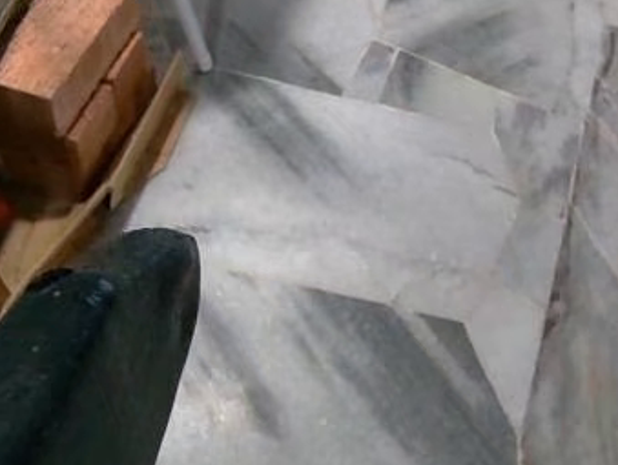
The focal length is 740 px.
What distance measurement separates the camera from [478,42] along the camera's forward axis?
3.824 feet

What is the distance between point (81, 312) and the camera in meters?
0.071

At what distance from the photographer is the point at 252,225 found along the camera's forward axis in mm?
961

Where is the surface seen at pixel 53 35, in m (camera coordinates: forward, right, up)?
(0.838, -0.278, 0.216)

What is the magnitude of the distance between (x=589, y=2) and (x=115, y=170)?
85.9 centimetres

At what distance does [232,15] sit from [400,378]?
0.627 m

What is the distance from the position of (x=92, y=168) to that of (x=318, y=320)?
327 mm

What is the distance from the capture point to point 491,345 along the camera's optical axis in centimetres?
89.2

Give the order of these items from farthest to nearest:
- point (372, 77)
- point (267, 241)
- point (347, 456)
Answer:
point (372, 77), point (267, 241), point (347, 456)

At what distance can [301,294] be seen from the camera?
91.5cm

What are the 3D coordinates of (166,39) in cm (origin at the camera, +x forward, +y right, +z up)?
(111.7, -20.9, 28.7)

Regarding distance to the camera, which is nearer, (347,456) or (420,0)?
(347,456)

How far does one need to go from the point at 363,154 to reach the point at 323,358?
307 mm

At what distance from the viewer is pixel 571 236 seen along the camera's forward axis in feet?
3.212

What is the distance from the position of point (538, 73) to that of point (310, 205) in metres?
0.449

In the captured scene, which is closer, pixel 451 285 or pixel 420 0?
pixel 451 285

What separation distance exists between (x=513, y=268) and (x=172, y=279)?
35.54 inches

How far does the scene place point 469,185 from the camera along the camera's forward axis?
101.4 centimetres

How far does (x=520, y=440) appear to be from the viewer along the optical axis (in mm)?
837

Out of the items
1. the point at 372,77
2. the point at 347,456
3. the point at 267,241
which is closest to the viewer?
the point at 347,456

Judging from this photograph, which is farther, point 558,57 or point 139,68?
point 558,57

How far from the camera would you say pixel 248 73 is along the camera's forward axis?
1.095 meters

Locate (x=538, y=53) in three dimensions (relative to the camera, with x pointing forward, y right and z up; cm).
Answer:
(116.3, 37.3, 29.0)
